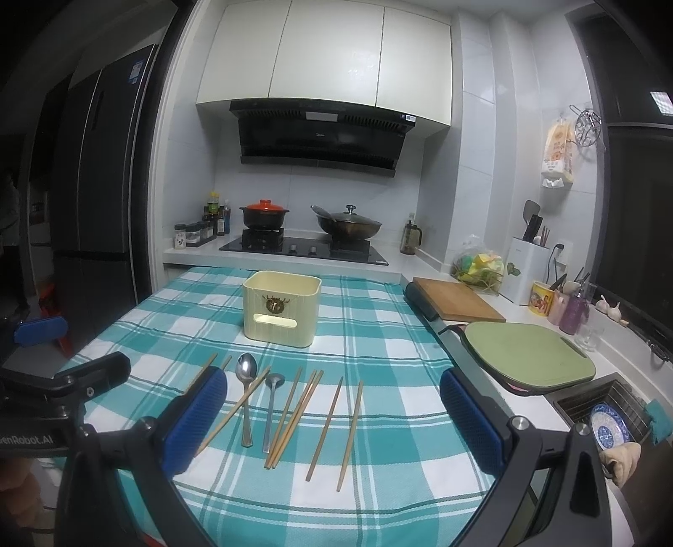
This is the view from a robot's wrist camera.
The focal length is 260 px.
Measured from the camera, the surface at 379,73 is 87.3 centimeters away.
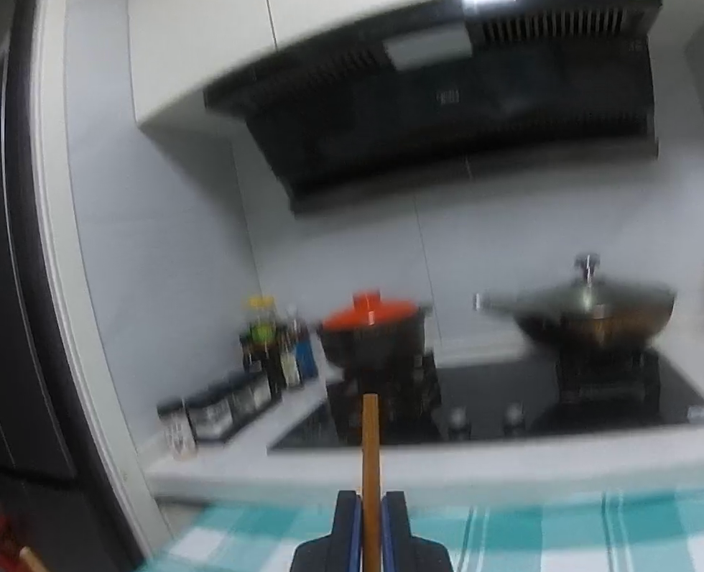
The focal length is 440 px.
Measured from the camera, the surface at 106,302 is 74.5 centimeters away.
